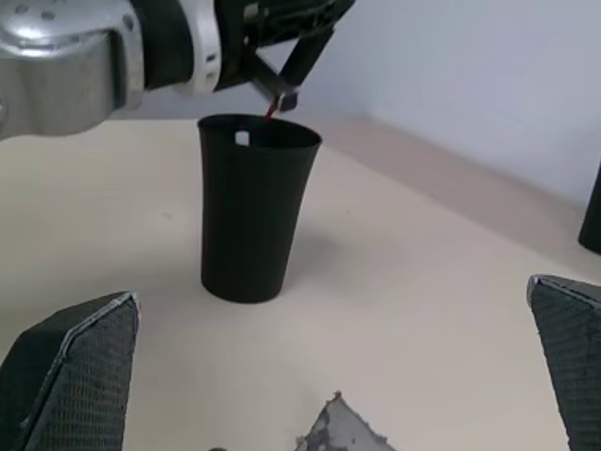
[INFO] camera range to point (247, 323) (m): 0.42
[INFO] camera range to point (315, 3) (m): 0.35
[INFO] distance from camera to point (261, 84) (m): 0.36
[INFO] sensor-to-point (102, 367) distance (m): 0.08
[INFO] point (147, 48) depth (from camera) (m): 0.30
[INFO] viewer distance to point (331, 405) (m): 0.30
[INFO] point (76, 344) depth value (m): 0.07
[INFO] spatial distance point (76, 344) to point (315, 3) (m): 0.31
